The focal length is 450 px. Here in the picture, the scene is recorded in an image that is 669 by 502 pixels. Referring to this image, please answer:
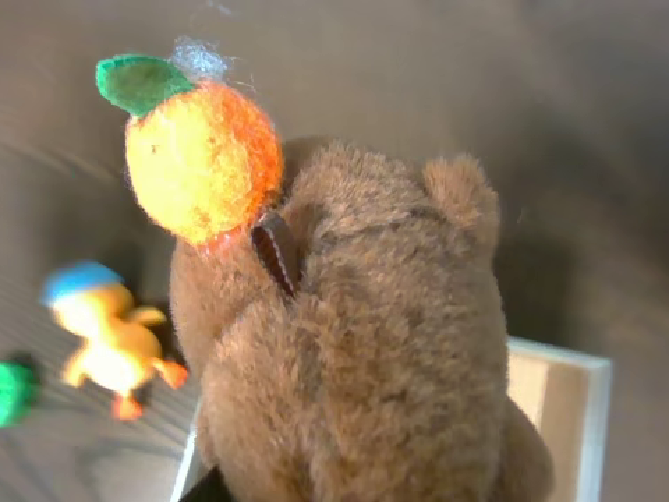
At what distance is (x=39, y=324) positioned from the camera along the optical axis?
39.2 centimetres

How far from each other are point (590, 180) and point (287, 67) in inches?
10.40

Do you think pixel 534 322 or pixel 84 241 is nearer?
pixel 534 322

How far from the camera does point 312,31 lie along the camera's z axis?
40.5cm

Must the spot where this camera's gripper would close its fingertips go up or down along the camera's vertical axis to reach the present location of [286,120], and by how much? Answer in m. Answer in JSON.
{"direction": "up", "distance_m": 0.146}

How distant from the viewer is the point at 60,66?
1.514 ft

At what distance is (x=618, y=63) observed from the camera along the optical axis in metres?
0.338

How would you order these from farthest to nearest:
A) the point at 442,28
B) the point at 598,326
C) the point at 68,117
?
the point at 68,117, the point at 442,28, the point at 598,326

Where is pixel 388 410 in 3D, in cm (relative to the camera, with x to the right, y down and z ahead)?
(0.8, 2.2, 6.3)

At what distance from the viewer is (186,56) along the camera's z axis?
1.406 ft

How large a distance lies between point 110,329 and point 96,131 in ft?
0.670

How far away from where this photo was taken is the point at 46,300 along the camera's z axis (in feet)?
1.299

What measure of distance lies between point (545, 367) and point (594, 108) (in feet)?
0.642

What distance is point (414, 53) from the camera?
0.377 meters

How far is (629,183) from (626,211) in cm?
2.1

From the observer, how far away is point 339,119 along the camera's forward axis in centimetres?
37.7

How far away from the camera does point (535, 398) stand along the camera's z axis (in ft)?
0.964

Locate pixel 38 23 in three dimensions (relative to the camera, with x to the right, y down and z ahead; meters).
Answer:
(-0.319, -0.246, 0.485)

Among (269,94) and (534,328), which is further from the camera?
(269,94)

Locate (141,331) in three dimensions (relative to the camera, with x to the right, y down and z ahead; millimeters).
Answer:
(-146, 61, 344)

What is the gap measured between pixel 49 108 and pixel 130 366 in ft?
0.969

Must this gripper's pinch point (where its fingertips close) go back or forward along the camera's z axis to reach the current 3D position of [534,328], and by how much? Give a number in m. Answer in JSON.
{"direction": "forward", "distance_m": 0.211}

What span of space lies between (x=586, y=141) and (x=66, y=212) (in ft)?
1.452

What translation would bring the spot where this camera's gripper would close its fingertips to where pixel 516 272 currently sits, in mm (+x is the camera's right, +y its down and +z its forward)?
(128, -19, 223)

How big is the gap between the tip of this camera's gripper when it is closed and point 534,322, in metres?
0.253

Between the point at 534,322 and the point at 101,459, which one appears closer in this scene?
the point at 534,322

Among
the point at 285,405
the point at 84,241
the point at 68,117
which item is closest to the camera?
the point at 285,405
